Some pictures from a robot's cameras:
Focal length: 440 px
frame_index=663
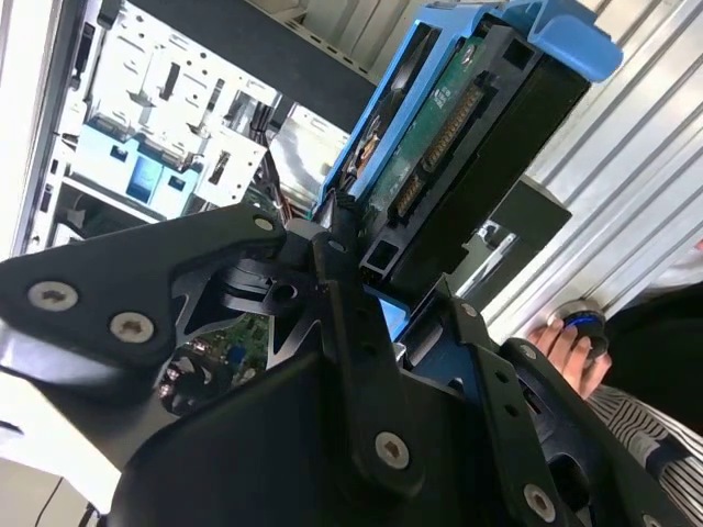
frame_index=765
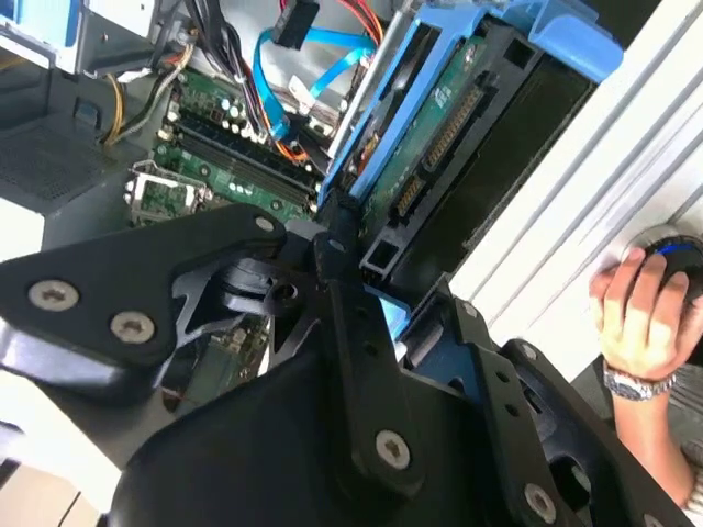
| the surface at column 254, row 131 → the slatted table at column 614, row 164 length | 0.329m |
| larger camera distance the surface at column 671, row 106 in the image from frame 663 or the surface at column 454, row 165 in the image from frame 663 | the surface at column 671, row 106 in the image from frame 663 |
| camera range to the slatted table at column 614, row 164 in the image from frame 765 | 0.403m |
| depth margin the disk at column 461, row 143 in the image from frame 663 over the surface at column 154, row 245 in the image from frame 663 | 0.024m |
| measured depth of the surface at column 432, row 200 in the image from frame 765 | 0.116m |
